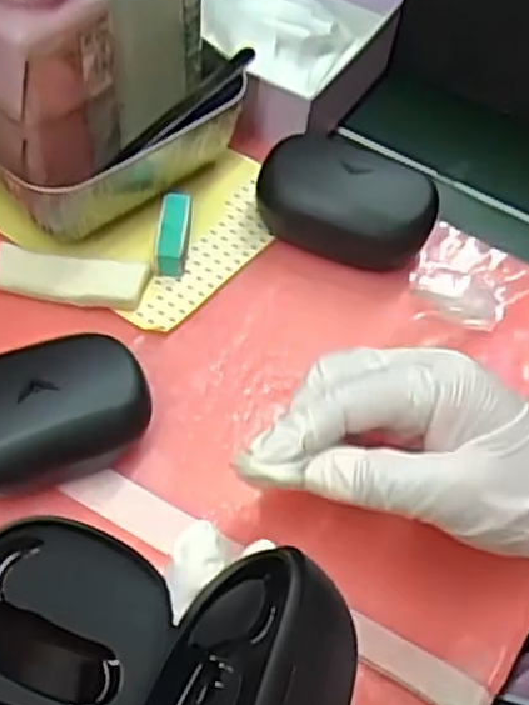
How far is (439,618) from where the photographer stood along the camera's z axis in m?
0.32

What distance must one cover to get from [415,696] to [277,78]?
0.32m

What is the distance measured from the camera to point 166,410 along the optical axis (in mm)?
353

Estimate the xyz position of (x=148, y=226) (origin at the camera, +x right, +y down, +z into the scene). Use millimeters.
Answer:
(-58, -61, 415)

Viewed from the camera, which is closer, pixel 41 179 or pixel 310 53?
pixel 41 179

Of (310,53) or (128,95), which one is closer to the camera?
(128,95)

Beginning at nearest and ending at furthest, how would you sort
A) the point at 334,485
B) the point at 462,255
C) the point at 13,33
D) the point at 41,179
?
the point at 334,485 < the point at 13,33 < the point at 41,179 < the point at 462,255

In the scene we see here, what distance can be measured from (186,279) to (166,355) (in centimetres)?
4.5

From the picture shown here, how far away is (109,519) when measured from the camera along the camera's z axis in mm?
321

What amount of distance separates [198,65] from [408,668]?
0.29 meters

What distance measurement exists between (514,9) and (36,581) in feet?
1.33

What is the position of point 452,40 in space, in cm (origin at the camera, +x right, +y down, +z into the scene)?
(10.3, -17.1, 49.3)

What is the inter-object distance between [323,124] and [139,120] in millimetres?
131

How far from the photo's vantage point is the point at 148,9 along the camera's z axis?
1.211 feet

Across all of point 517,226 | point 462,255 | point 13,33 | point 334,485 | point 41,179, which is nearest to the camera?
point 334,485

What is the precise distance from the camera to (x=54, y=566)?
0.20 meters

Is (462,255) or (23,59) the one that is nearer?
(23,59)

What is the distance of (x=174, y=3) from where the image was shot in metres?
0.38

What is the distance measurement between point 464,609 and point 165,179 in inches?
9.65

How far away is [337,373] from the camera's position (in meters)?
0.30

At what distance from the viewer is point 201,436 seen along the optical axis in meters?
0.35

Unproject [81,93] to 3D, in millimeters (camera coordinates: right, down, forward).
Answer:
(-78, -109, 361)

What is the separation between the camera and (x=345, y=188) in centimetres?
40.2
